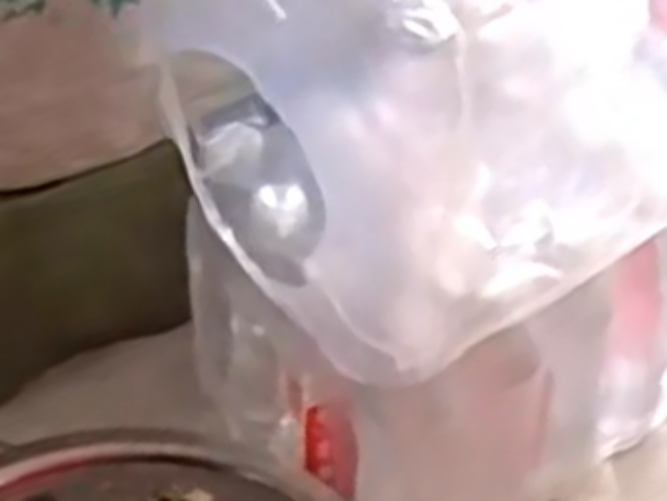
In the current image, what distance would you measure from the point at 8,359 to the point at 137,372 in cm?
10.9

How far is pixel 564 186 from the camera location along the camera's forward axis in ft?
2.510

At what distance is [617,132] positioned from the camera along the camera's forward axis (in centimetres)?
79.4

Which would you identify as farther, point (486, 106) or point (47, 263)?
point (47, 263)

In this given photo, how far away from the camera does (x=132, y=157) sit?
87.0 cm

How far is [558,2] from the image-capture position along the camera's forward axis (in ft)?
2.683

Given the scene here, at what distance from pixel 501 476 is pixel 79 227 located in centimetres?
29.5

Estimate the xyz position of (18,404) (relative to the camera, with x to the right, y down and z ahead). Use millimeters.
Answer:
(-204, 100, 956)

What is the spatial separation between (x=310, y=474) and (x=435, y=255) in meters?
0.177

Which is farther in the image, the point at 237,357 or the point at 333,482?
the point at 237,357

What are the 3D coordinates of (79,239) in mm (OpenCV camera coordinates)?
(-148, -7, 852)

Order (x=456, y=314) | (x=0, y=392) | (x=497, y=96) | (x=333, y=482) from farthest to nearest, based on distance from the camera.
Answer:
1. (x=0, y=392)
2. (x=333, y=482)
3. (x=456, y=314)
4. (x=497, y=96)

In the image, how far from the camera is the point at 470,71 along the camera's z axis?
633 millimetres

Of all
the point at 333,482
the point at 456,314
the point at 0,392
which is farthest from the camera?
the point at 0,392

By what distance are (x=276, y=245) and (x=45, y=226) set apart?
0.511 feet

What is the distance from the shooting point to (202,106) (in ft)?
2.862

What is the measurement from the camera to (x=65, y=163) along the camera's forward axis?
0.841m

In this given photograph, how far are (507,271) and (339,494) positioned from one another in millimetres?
168

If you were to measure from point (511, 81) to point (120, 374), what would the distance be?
42.9 centimetres

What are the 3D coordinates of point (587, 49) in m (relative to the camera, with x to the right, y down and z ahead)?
(0.148, -0.117, 0.812)

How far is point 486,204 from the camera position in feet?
2.403

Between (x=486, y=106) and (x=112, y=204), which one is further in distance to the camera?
(x=112, y=204)

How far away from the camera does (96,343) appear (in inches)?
38.67
